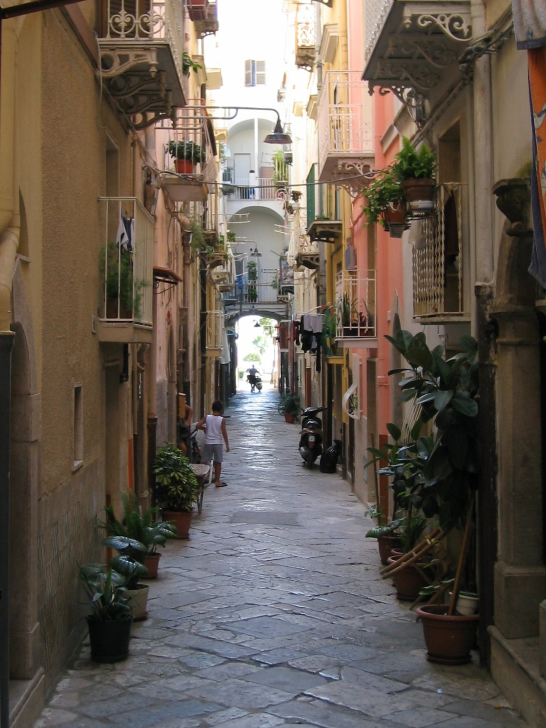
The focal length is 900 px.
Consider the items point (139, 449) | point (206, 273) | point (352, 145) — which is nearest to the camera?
point (139, 449)

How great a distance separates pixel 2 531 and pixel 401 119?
8356mm

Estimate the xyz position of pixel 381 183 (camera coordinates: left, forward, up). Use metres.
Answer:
(-1.13, 9.38, 1.88)

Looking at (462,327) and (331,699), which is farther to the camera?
(462,327)

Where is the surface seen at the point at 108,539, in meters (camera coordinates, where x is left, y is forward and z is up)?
(1.47, 8.04, -1.57)

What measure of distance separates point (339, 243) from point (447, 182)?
10998mm

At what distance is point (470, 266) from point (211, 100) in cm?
2463

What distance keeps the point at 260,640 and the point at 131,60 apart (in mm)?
5391

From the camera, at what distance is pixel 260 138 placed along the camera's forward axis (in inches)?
1996

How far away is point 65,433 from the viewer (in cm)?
710

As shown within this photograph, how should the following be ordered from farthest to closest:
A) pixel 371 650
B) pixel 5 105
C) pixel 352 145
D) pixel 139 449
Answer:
pixel 352 145, pixel 139 449, pixel 371 650, pixel 5 105

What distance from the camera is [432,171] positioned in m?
8.76

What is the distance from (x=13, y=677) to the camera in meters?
5.68

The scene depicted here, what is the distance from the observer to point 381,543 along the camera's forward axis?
10773mm

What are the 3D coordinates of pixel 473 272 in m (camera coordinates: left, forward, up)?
(-1.67, 7.49, 0.77)

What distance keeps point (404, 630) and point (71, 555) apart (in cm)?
313

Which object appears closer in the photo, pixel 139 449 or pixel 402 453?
pixel 402 453

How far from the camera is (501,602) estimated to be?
6.57 meters

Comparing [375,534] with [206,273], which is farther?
[206,273]

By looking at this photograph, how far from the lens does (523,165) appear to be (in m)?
6.32

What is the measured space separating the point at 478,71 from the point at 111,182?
14.8ft

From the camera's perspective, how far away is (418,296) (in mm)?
8953

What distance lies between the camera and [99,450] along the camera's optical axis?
8875mm
